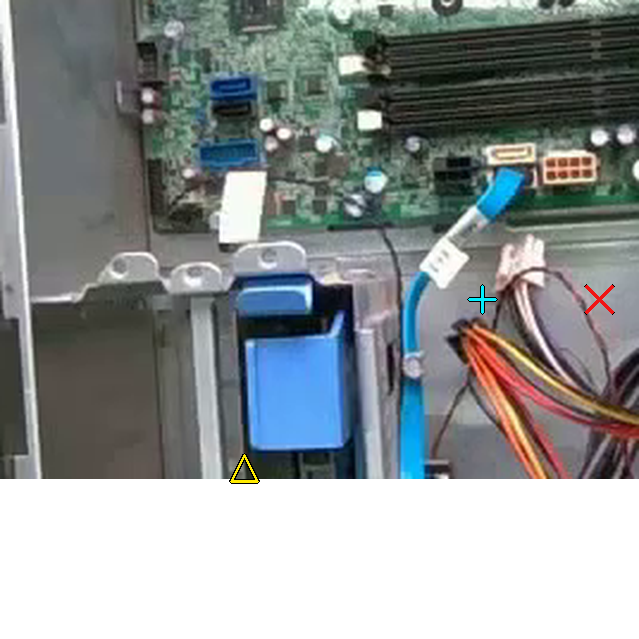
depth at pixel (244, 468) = 22 centimetres
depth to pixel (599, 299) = 35 centimetres
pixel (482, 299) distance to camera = 36 centimetres
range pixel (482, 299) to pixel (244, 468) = 16 centimetres
